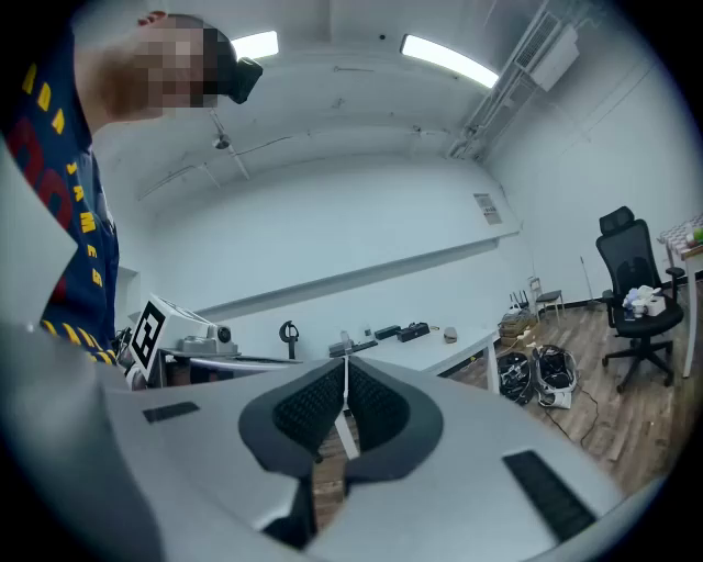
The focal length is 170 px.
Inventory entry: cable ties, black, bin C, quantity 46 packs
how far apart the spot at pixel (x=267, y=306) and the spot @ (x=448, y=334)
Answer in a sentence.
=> It comes to 165 cm.
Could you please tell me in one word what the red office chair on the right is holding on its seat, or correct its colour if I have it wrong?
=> Black
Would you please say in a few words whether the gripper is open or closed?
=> Closed, or nearly so.
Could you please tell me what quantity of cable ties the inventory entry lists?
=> The entry lists 46 packs of cable ties.
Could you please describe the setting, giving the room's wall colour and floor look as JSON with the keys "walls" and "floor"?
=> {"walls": "white", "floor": "brown wood-look planks"}
